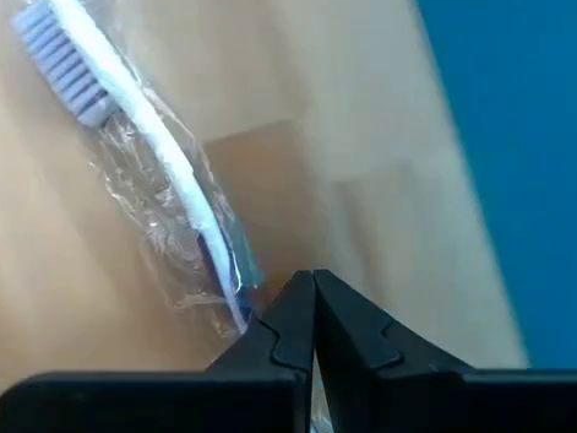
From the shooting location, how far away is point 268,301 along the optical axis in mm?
105

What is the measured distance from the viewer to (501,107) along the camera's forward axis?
0.112 m

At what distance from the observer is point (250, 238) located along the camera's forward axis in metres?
0.105

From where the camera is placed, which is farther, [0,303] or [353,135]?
[353,135]

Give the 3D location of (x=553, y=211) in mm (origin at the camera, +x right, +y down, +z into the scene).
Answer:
(72, -1, 108)

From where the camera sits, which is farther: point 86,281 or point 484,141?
point 484,141

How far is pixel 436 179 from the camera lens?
121mm

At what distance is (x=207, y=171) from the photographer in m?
0.103

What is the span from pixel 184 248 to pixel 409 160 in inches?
2.75

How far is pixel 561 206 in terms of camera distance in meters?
0.106

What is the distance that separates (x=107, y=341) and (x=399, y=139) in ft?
0.315

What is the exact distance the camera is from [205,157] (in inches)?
4.04

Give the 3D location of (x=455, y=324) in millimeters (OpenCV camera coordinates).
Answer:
(50, 32, 120)

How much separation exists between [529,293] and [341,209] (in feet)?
0.213

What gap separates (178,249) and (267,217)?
0.025 meters

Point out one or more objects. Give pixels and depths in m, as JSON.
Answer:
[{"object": "blue-white wrapped toothbrush", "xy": [143, 156], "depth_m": 0.098}]

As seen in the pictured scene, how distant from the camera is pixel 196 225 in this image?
9.6 cm
